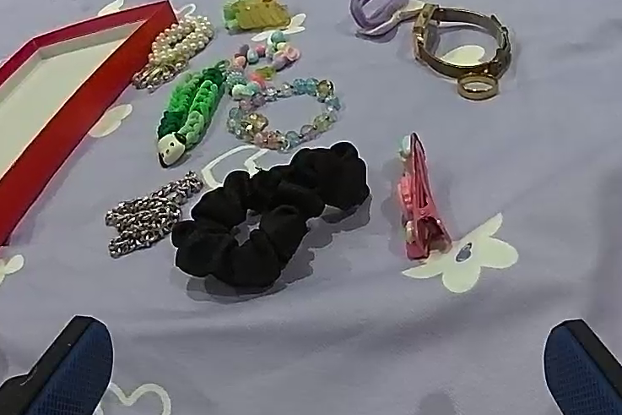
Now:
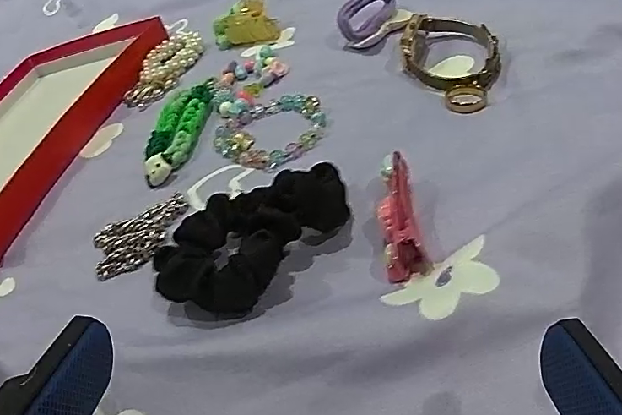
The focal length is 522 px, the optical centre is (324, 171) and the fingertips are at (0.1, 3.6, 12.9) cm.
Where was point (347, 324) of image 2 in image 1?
[368, 297]
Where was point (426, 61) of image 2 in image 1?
[437, 49]
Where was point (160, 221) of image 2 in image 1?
[175, 198]
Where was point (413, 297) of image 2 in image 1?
[434, 271]
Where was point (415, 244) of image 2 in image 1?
[435, 221]
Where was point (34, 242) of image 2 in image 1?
[42, 220]
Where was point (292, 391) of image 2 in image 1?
[313, 362]
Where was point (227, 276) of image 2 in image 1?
[247, 252]
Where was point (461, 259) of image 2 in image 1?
[480, 235]
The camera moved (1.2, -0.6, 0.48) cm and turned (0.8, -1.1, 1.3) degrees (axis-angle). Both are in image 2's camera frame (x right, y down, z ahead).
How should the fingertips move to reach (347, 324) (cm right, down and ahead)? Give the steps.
Same point in image 1: (368, 297)
Lens distortion: small
With the camera's turn undone = (368, 297) rotated by (-0.8, 1.1, -1.3) degrees = (381, 304)
Shift in x = 381 - 347 = 34 px
Pixels from centre = 381 - 324 = 57 px
Depth = (focal length × move right - pixels from centre × move ahead) / shift = (522 × 1.2 - 57 × 0.48) / 34 = (626.4 - 27.36) / 34 = 599.04 / 34 = 17.6 cm
Right of the camera = (x - centre x) × depth / focal length = (347 - 324) × 17.6 / 522 = 0.8 cm
Down from the camera = (y - centre y) × depth / focal length = (324 - 171) × 17.6 / 522 = 5.2 cm
Offset = (right, down, depth) - fingertips = (0.8, 5.2, 17.6) - (0.1, 3.6, 12.9) = (0.7, 1.6, 4.7) cm
Would the fingertips close on that exact spot? no
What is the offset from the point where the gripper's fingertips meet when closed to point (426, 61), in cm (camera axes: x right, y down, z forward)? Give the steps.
Same point in image 1: (437, 49)
Lens distortion: too large to triangulate
Depth by eye ≈ 30.8 cm
Right of the camera ≈ 6.2 cm
Down from the camera ≈ -6.7 cm
Offset = (right, down, depth) - fingertips = (6.2, -6.7, 30.8) - (0.1, 3.6, 12.9) = (6.1, -10.3, 17.9) cm
Would the fingertips close on that exact spot? no
